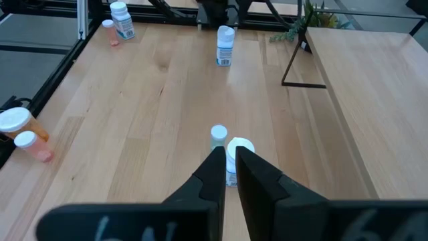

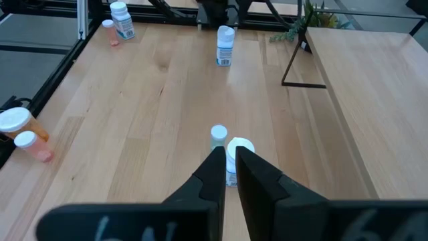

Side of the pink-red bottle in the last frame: left.
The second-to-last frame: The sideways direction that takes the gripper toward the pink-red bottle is left.
